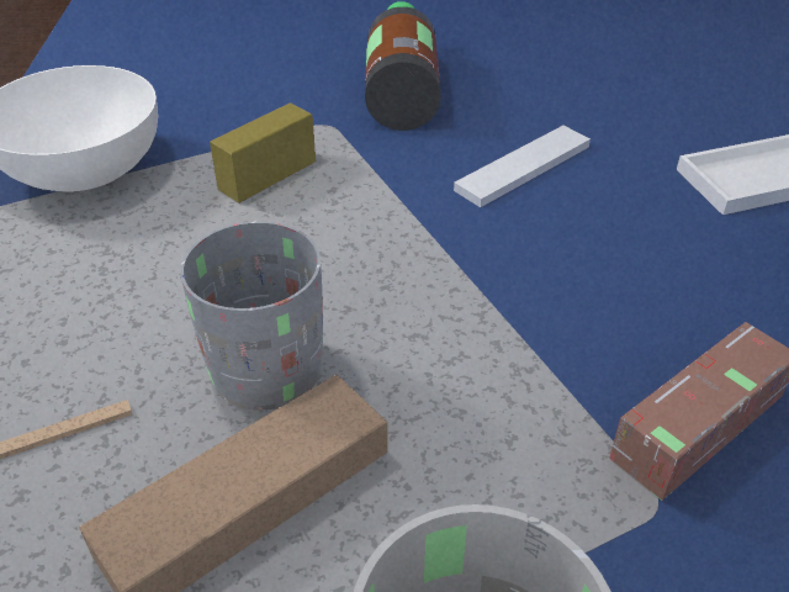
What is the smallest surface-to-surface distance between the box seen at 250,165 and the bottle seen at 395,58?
6 cm.
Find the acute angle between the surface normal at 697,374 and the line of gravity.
0 deg.
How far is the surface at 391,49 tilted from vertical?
72 deg.
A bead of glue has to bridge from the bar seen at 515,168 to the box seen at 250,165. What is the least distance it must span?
11 cm.
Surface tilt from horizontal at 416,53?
21 deg.
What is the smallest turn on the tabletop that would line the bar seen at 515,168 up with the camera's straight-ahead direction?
49 deg.
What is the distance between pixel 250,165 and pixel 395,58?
14 cm.
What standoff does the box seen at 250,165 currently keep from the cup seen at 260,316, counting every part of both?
13 cm.
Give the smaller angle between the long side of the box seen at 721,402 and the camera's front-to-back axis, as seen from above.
50 deg.
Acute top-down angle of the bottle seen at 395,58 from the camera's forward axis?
0 deg.
